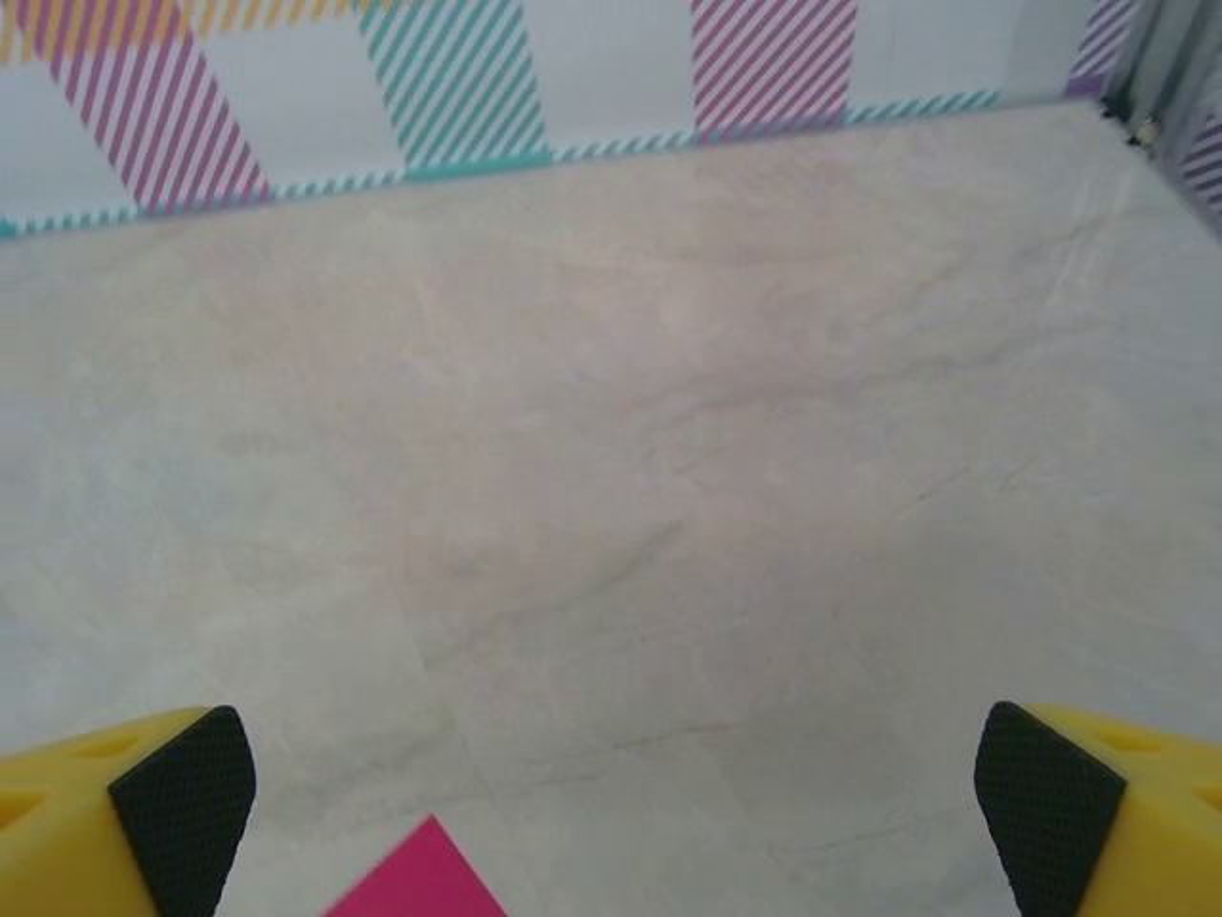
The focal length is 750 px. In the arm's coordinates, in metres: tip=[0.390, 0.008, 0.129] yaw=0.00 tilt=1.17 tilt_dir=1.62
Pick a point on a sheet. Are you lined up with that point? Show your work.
Sheet: at (430, 877)
Spot straight below the gripper: below the picture
Error right in the picture ≈ -0.063 m
Error up in the picture ≈ 0.011 m
Picture right, in the arm's axes = (cos(yaw), sin(yaw)) = (cos(0.00), sin(0.00)) = (1.000, 0.000)
Picture up, in the arm's axes = (-sin(yaw), cos(yaw)) = (0.000, 1.000)
Move = error right × picture right + error up × picture up = -0.063 × (1.000, 0.000) + 0.011 × (0.000, 1.000) = (-0.063, 0.011) m
Goal = tip + move = (0.390, 0.008) + (-0.063, 0.011) = (0.327, 0.019) m
Distance to move = √((-0.063)² + 0.011²) = 0.064 m
Lined up (within 0.02 m)? 0.064 ≥ 0.02, so no
